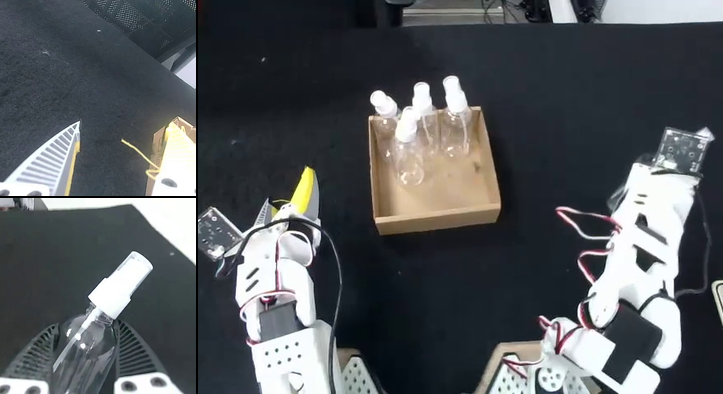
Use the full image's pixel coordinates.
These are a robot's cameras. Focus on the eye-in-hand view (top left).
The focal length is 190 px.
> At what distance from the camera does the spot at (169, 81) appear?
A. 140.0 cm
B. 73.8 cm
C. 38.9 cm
C. 38.9 cm
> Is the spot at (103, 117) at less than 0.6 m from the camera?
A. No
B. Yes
B. Yes
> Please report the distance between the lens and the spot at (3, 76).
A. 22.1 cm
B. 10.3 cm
A. 22.1 cm
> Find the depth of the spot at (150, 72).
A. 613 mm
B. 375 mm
B. 375 mm
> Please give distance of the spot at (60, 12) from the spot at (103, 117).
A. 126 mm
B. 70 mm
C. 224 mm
C. 224 mm
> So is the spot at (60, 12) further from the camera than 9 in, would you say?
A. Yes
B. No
A. Yes
